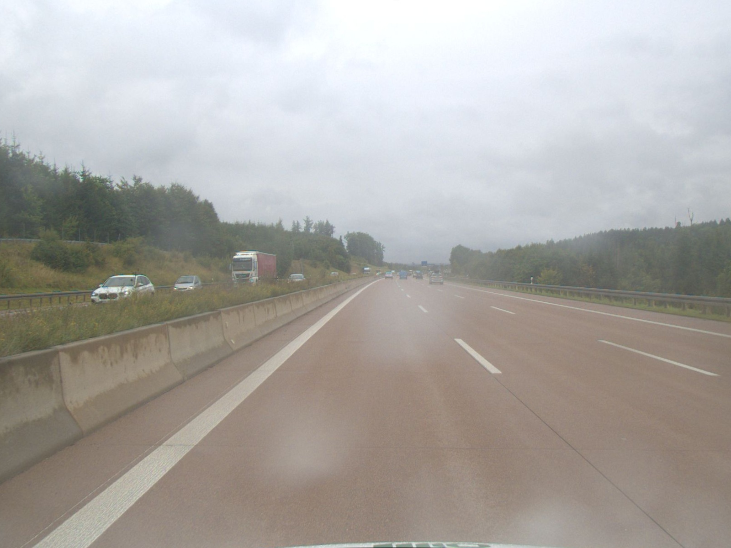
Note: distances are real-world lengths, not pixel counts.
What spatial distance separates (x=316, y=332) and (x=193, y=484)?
43.6ft

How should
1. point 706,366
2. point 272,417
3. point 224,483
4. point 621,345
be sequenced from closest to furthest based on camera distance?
point 224,483
point 272,417
point 706,366
point 621,345

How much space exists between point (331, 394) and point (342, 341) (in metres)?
7.00

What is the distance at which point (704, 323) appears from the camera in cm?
2348

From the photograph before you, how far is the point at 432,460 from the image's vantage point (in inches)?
239

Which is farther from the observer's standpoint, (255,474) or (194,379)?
(194,379)

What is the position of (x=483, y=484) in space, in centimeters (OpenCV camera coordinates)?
(86, 147, 537)

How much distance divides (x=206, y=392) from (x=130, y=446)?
9.70 ft

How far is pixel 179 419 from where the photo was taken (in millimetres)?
7673

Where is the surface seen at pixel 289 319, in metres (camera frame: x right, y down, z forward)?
(-2.25, 1.29, 21.96)

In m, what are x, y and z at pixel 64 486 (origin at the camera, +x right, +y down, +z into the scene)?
(-2.14, 1.44, 5.35)

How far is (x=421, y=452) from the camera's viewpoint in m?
6.37

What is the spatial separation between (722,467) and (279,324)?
15.0 metres

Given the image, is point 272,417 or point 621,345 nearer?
point 272,417

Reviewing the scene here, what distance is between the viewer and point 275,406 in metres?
8.38

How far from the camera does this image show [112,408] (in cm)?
764

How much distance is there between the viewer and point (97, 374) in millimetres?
7623

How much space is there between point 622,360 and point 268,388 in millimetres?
6816

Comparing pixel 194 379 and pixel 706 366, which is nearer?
pixel 194 379

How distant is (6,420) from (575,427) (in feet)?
16.9

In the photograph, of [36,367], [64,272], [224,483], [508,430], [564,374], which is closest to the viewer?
[224,483]

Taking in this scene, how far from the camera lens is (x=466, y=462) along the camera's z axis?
19.7 ft

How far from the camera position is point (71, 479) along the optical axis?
564 cm
